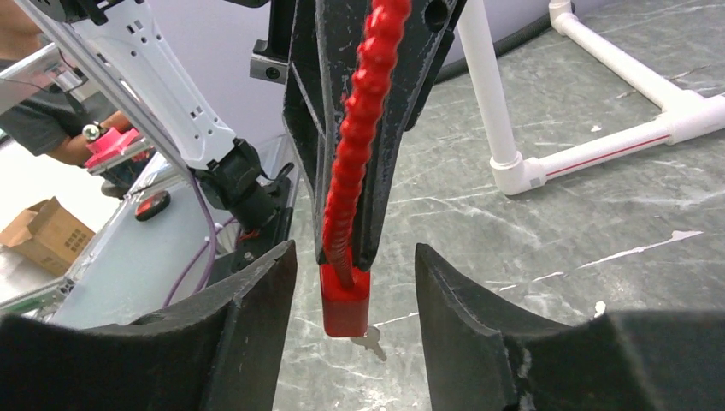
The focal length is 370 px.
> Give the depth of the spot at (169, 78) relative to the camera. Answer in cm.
42.3 centimetres, roughly.
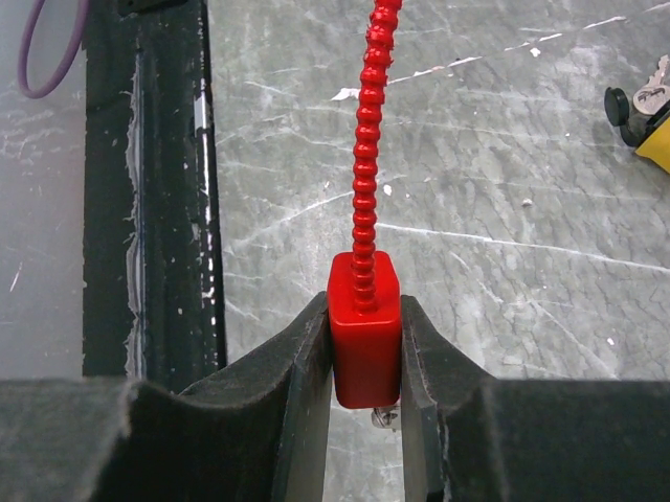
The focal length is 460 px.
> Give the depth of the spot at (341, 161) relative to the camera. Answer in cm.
33.9 centimetres, roughly.
